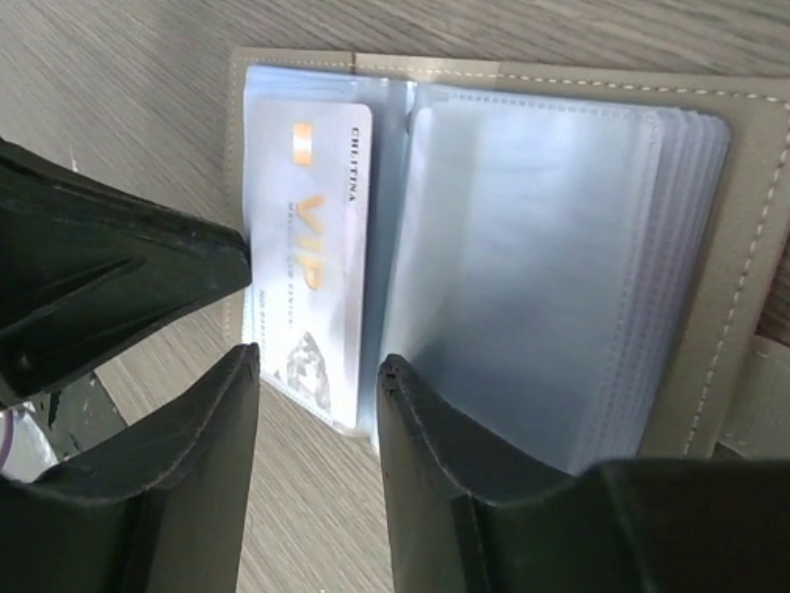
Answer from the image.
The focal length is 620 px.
**Question:** Tell me whether the card holder near 771,115 has to head closer to the camera or farther from the camera to reach the thin whitish credit card.
**Answer:** farther

**Question:** From the camera's view, to reach the card holder near 771,115, which way must the thin whitish credit card travel horizontally?
**Answer:** right

